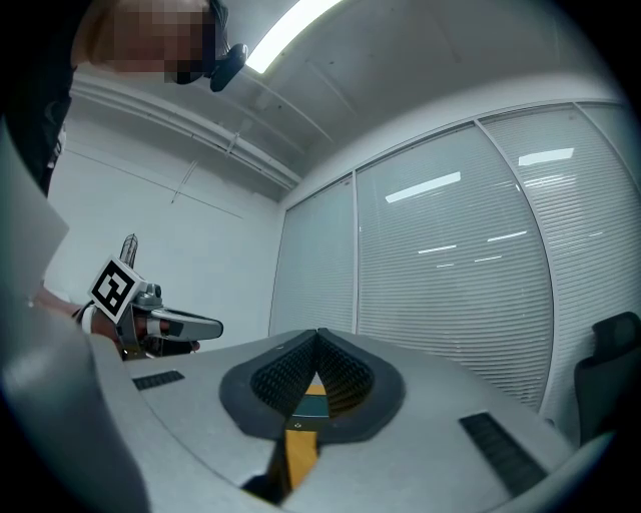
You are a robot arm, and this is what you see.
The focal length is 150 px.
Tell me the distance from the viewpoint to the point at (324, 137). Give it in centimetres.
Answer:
200.1 cm.
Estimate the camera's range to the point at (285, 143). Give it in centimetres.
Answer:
218.6 cm.
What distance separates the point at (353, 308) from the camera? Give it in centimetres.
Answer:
97.3 cm.
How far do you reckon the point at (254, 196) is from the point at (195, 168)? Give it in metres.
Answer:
0.931 m.
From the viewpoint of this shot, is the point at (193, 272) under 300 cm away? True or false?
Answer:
True.
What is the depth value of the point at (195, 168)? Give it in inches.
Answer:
60.2 in.
